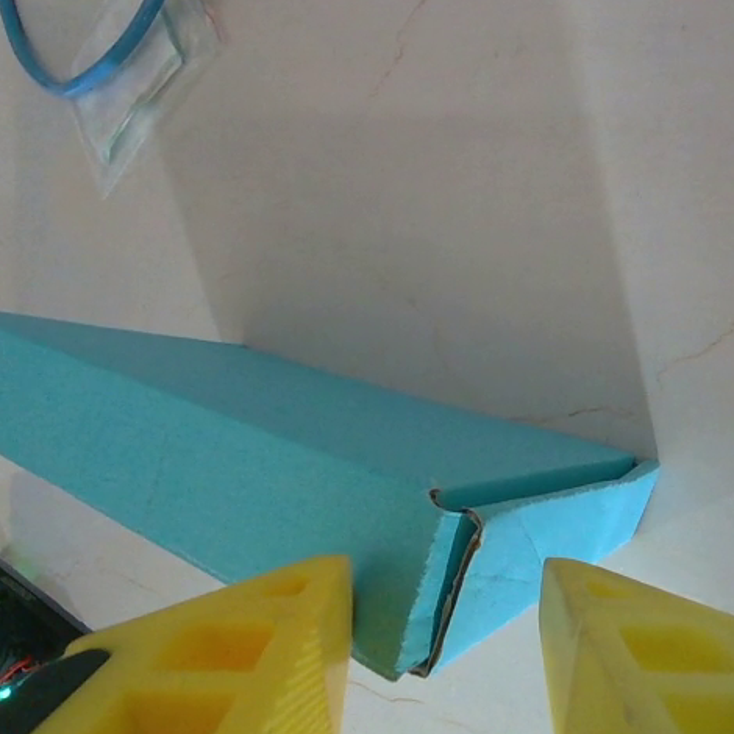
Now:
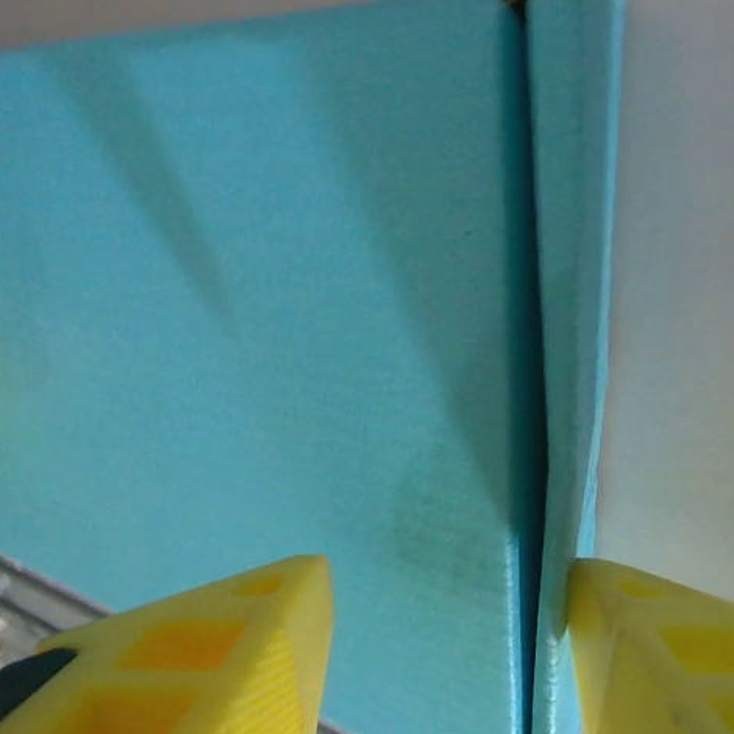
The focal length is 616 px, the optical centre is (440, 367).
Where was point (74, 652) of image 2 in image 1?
on the gripper
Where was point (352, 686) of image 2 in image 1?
out of view
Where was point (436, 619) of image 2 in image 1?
out of view
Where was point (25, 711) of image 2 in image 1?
on the gripper
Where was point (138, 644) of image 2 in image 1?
on the gripper
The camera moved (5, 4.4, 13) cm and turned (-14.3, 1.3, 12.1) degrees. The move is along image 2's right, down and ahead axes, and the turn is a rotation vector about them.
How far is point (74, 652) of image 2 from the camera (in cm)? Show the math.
Match in image 1: it moves with the camera, so can't triangulate
Depth by eye ≈ 6.4 cm
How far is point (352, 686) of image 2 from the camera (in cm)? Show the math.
Match in image 1: out of view, so can't triangulate
Depth by eye ≈ 16.1 cm
